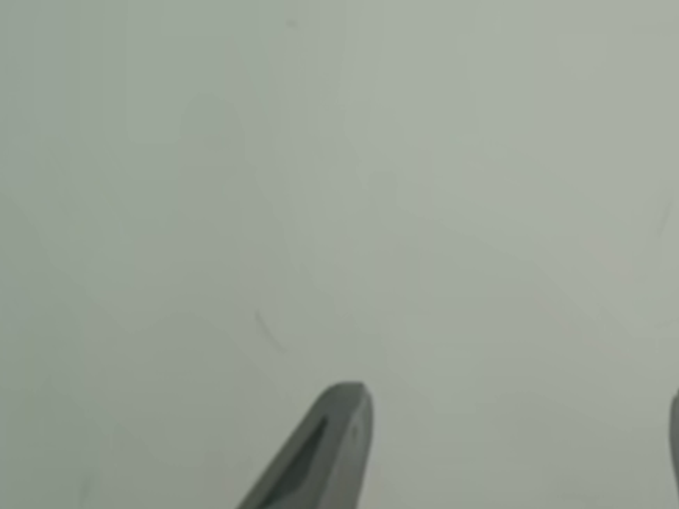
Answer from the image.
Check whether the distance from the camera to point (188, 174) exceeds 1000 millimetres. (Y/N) N.
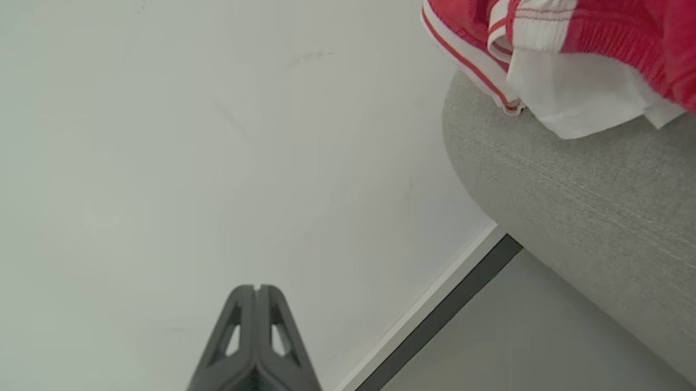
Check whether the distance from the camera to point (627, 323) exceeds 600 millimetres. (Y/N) N.
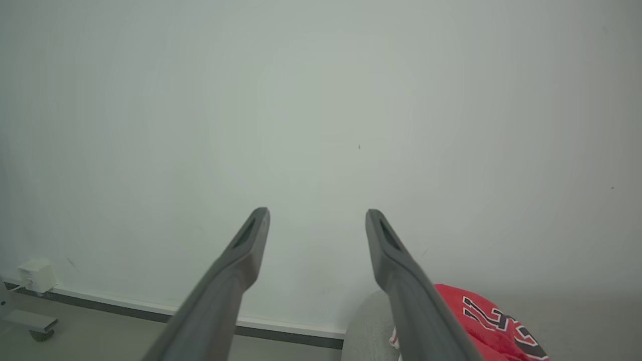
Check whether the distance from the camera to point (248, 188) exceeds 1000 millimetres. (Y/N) N.
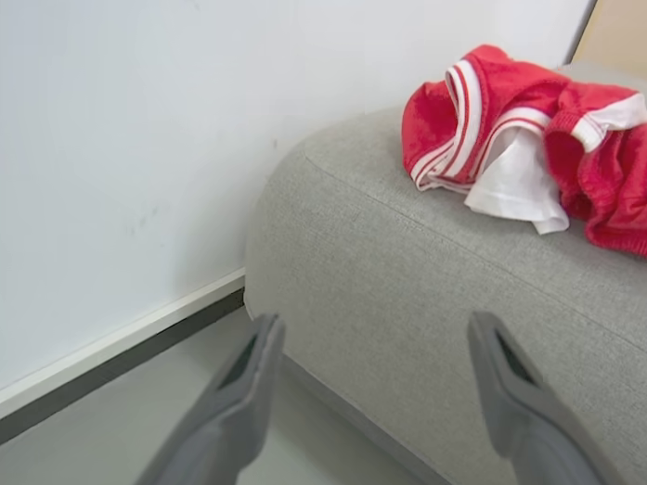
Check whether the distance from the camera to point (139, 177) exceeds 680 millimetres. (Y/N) N.
